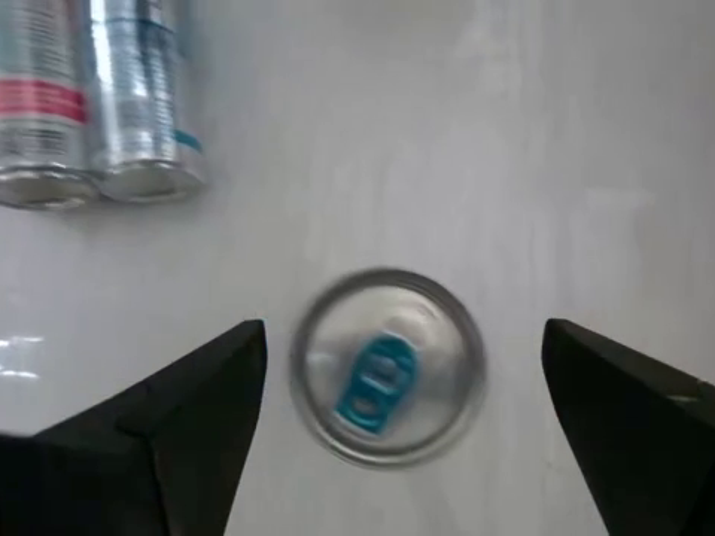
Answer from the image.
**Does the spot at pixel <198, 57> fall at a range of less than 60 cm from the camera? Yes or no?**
yes

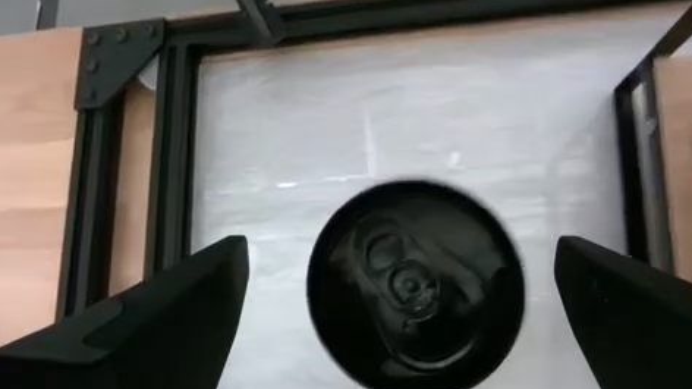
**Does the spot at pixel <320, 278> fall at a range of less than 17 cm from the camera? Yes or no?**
yes

